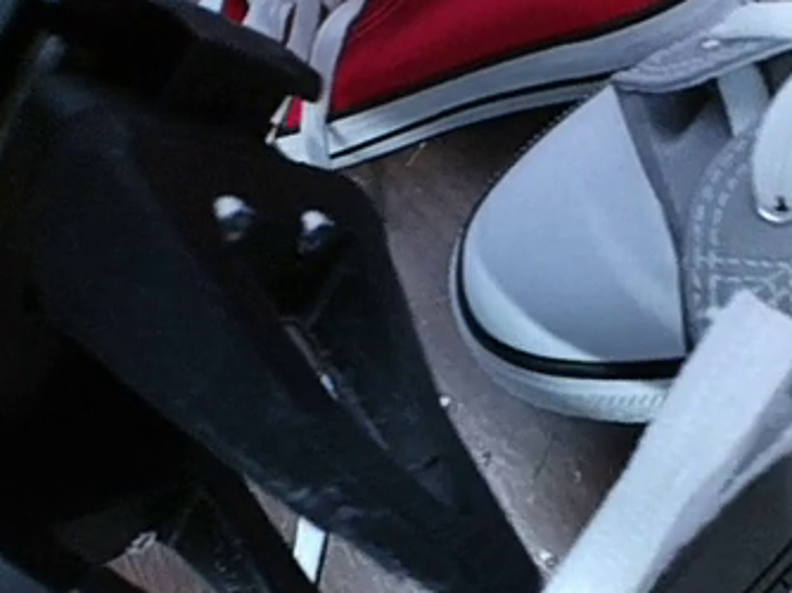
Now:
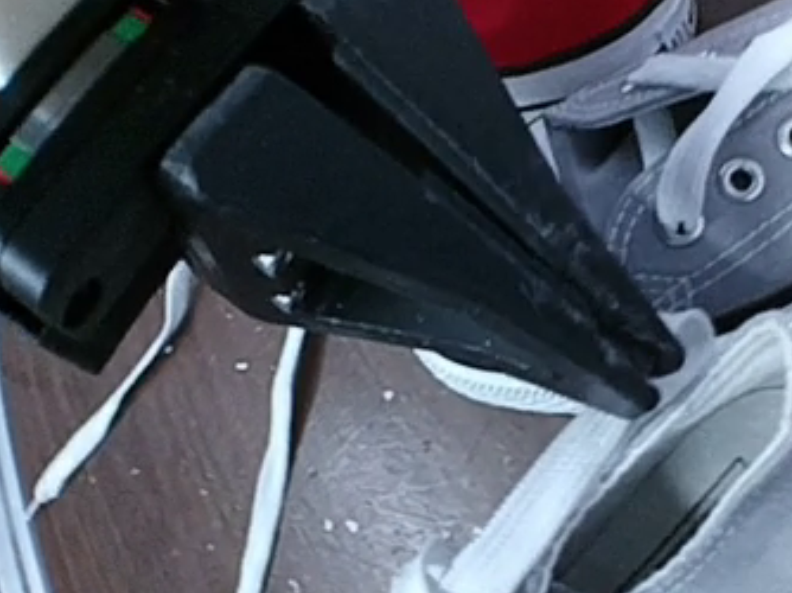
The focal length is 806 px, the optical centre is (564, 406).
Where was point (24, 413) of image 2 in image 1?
hidden
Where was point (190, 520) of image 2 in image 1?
hidden
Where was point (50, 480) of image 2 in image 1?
hidden
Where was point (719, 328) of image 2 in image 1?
out of view
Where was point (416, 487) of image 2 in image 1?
hidden
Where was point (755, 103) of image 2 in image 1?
out of view
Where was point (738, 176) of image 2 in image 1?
out of view
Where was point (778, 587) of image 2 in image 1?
out of view
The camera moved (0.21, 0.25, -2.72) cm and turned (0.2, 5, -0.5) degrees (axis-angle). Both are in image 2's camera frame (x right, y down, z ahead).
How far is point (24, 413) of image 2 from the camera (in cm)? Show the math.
Same point in image 1: hidden, so can't triangulate
Estimated depth ≈ 35.2 cm
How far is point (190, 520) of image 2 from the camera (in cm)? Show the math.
Same point in image 1: hidden, so can't triangulate
Estimated depth ≈ 27.4 cm
